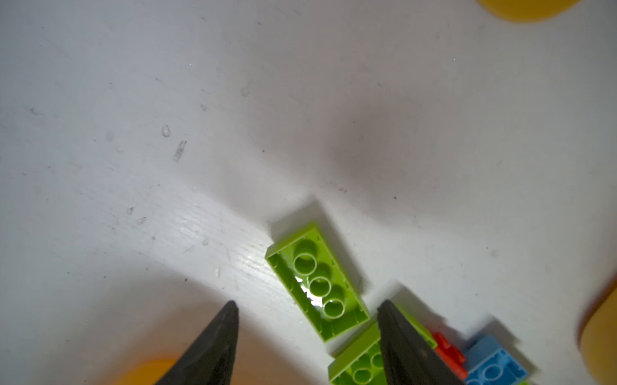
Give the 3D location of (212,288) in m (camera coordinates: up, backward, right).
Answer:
(-0.058, -0.134, -0.059)

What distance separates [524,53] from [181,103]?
0.17m

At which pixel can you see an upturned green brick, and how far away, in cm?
[317,283], 12.5 cm

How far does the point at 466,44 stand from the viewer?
10.3cm

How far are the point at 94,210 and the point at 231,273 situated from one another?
82 millimetres

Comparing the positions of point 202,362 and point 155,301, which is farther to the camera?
point 155,301

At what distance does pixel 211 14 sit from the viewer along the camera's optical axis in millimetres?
98

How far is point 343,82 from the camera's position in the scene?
107 mm

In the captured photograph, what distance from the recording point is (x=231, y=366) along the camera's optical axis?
8.5cm

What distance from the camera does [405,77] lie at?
0.349 ft

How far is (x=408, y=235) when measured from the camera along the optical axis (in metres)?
0.13

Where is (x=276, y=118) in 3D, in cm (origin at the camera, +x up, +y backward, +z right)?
(3.3, -11.0, -1.6)

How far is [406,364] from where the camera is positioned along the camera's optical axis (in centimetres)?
7.0

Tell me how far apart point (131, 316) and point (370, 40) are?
0.665ft

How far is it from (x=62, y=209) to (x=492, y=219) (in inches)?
9.55

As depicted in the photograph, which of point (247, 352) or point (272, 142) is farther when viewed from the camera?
point (247, 352)

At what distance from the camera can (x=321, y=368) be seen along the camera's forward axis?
152 mm

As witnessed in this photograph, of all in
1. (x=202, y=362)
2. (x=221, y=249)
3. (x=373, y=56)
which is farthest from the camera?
(x=221, y=249)
